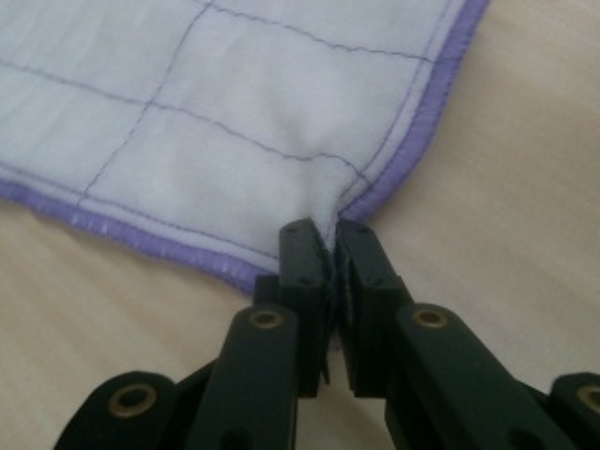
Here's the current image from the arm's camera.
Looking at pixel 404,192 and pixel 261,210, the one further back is pixel 404,192.
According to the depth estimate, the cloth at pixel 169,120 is 121 mm from the camera.
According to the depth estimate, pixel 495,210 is 122 mm from the camera.
